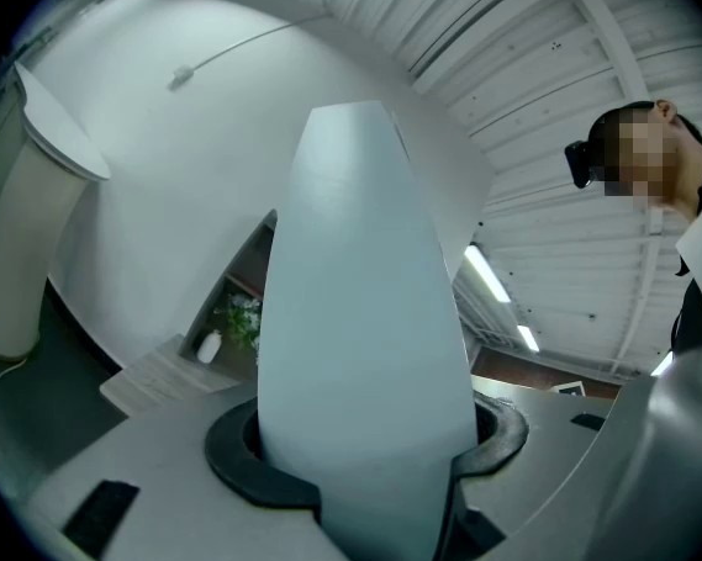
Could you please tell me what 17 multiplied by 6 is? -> It's 102
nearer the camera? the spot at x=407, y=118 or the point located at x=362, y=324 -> point located at x=362, y=324
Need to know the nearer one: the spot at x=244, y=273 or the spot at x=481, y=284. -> spot at x=244, y=273
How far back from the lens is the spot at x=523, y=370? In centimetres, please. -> 339
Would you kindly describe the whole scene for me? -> This is a wide, fisheye view of a room, with a large, smooth, pale tapered part rising from a dark collar in the middle. Behind it are a white wall, a shelf with a green plant, and a white ceiling with beams and bright lights. At the right edge is a person with a blurred face and a dark device on their head.
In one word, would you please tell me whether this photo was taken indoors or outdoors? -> Indoors
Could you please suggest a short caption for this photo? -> Fisheye view past a pale robot part
